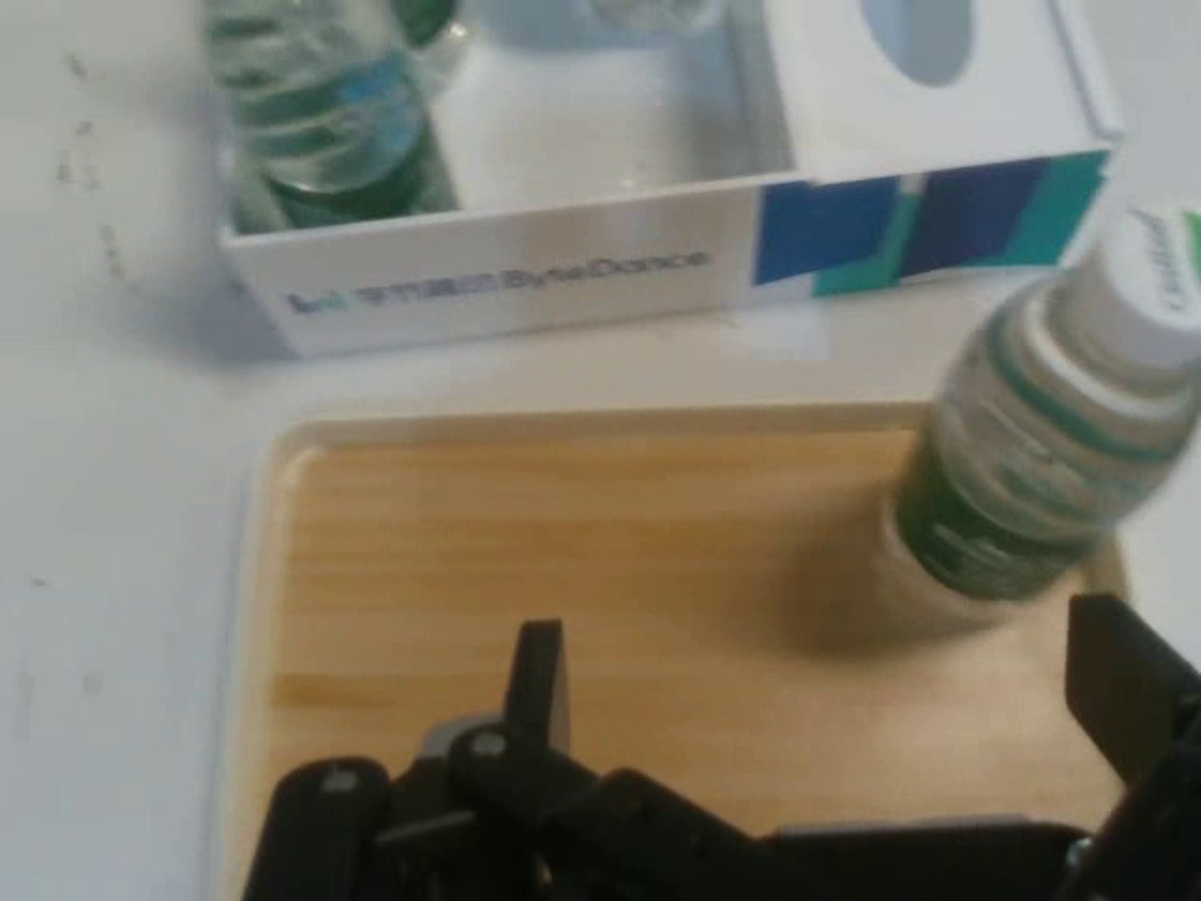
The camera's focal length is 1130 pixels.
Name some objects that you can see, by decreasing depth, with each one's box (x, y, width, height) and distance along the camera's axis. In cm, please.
- wooden tray: [221, 405, 901, 494], 39.8 cm
- white cardboard box: [221, 0, 901, 355], 37.8 cm
- clear plastic bottle: [205, 0, 249, 225], 33.1 cm
- clear plastic bottle: [886, 210, 315, 402], 25.3 cm

